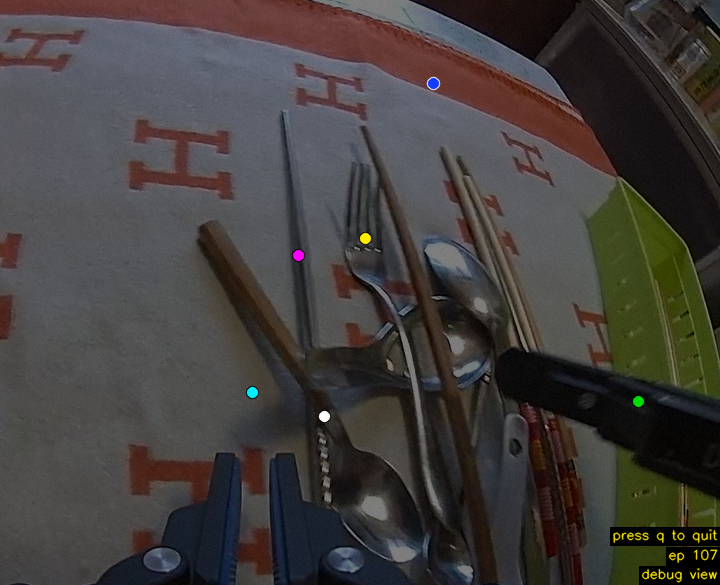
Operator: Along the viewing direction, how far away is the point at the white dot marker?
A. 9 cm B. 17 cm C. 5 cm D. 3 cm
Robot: B
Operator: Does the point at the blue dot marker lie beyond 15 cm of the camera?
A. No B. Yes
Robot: B
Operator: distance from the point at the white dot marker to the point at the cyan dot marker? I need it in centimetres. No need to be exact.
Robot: 3 cm.
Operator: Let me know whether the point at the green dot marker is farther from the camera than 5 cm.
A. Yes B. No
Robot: A
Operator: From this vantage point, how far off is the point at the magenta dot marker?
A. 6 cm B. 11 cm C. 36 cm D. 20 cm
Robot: D
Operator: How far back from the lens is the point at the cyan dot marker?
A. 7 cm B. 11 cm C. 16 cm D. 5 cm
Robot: C
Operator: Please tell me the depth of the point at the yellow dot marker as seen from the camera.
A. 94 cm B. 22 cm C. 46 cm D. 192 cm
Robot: B
